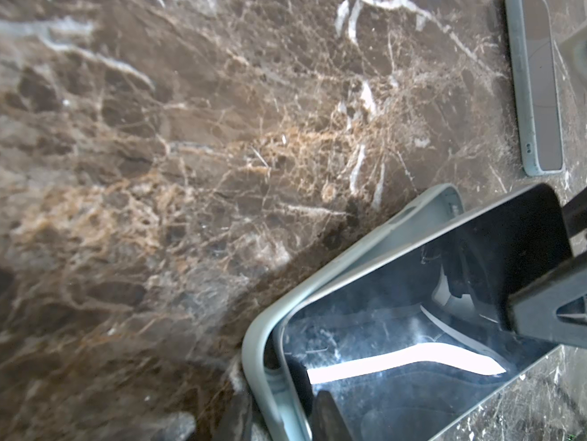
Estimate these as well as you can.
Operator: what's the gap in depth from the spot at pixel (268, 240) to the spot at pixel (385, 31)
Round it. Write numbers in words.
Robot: two inches
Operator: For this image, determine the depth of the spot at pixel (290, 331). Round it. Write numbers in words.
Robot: four inches
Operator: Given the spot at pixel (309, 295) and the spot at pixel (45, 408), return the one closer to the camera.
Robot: the spot at pixel (45, 408)
